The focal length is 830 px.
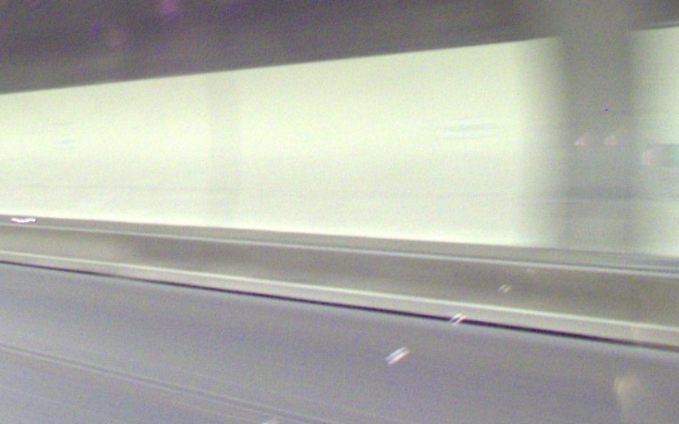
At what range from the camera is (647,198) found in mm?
11908

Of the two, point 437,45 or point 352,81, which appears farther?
point 352,81

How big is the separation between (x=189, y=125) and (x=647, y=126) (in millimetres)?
8547

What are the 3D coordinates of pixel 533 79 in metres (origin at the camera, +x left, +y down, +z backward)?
(-2.82, -1.91, -12.62)

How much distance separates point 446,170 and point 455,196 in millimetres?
434

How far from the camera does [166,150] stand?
16919 mm

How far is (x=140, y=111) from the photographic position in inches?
678

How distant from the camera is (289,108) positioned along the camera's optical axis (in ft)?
49.5

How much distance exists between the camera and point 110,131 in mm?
17863

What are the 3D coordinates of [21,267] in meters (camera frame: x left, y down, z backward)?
(4.11, 0.72, -10.36)

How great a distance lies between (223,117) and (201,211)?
6.11 ft

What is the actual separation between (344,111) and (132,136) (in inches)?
214

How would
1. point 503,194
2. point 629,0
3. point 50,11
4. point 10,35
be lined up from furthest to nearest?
point 10,35 → point 50,11 → point 503,194 → point 629,0

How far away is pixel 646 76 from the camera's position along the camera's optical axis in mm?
11828

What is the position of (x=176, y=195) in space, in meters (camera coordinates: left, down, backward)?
(3.34, -0.32, -16.72)

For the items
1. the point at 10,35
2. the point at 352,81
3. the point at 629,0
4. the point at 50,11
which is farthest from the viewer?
the point at 10,35

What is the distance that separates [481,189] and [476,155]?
52 cm

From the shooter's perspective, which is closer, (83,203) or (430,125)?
(430,125)

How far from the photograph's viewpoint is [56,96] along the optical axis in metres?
18.6

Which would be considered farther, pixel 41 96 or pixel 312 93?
pixel 41 96

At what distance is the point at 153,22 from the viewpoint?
1594cm

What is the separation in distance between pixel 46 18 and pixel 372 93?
804cm

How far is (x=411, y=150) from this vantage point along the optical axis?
13855 mm
